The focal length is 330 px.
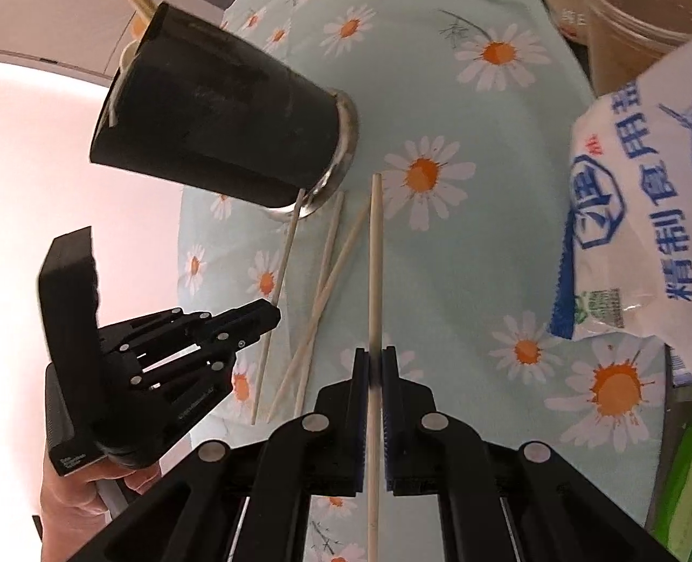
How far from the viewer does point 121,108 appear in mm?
115

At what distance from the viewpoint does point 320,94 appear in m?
0.207

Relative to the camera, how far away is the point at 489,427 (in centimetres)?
15.1

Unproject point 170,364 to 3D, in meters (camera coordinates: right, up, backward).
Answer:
(-0.099, -0.046, -0.162)

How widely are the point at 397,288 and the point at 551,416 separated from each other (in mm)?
114

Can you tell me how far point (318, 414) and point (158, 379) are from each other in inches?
4.65

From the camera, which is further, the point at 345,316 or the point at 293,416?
the point at 293,416

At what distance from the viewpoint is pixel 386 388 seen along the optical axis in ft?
0.310

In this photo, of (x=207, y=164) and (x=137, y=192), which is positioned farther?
(x=137, y=192)

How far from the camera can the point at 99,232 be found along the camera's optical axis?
3.714 ft

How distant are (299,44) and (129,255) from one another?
133.9cm

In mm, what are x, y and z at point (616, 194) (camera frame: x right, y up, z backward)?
(103, 33, -92)

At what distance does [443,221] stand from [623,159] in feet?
0.349

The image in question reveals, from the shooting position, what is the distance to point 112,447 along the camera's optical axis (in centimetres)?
11.1

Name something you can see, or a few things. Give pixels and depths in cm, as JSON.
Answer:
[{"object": "holder", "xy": [225, 124], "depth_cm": 16.0}]

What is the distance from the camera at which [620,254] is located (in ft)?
0.312

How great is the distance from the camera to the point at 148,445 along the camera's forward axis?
0.399 ft

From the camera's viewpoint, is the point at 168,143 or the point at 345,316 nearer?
the point at 168,143
